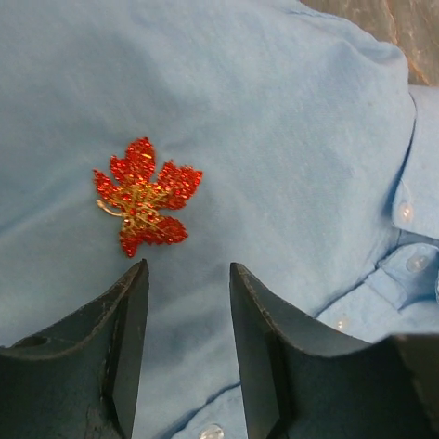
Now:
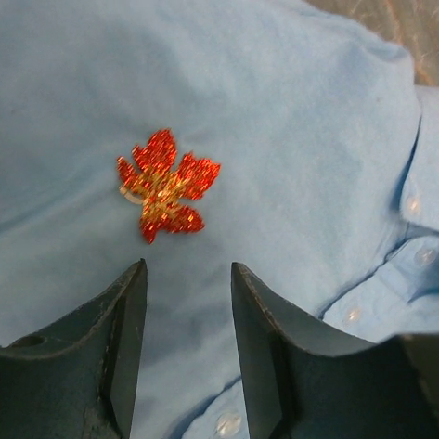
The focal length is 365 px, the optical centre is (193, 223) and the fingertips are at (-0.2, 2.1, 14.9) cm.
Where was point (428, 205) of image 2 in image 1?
[421, 211]
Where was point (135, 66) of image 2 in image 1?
[109, 74]
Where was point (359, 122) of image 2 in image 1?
[349, 128]
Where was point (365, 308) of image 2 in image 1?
[354, 317]
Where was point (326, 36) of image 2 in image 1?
[315, 37]
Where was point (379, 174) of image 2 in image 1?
[370, 180]
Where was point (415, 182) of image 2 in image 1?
[408, 188]
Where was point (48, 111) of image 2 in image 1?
[16, 124]
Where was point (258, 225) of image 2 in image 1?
[244, 233]
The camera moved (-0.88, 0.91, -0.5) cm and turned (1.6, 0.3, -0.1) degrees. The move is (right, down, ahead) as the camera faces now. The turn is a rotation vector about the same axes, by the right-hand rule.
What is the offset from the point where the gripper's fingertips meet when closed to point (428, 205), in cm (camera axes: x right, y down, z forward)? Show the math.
Same point in image 1: (421, 211)
Lens distortion: small
Corrected for the turn = (421, 211) rotated by (-1.6, -0.3, 0.1) degrees = (418, 222)
Parallax in y = 222 - 205 = 17 px
Pixels from centre = 222 - 223 = -1 px
Depth = (focal length × move down - pixels from centre × move ahead) / parallax = (365 × 0.91 - (-1) × (-0.5)) / 17 = (332.15 - 0.5) / 17 = 331.65 / 17 = 19.5 cm
Right of the camera ≈ 12.7 cm
Down from the camera ≈ -1.0 cm
From the fingertips = (right, down, depth) - fingertips = (12.7, -1.0, 19.5) - (-0.2, 2.1, 14.9) = (12.9, -3.1, 4.6) cm
Would the fingertips close on that exact spot? no
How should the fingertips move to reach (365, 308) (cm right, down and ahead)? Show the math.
Same point in image 1: (354, 317)
Lens distortion: small
Corrected for the turn = (354, 317) rotated by (-1.6, -0.3, 0.1) degrees = (353, 328)
Parallax in y = 328 - 308 = 20 px
Pixels from centre = 328 - 223 = 105 px
Depth = (focal length × move down - pixels from centre × move ahead) / parallax = (365 × 0.91 - 105 × (-0.5)) / 20 = (332.15 - (-52.5)) / 20 = 384.65 / 20 = 19.2 cm
Right of the camera = (x - centre x) × depth / focal length = (365 - 193) × 19.2 / 365 = 9.0 cm
Down from the camera = (y - centre y) × depth / focal length = (308 - 223) × 19.2 / 365 = 4.5 cm
From the fingertips = (right, down, depth) - fingertips = (9.0, 4.5, 19.2) - (-0.2, 2.1, 14.9) = (9.2, 2.4, 4.3) cm
Would the fingertips close on that exact spot? no
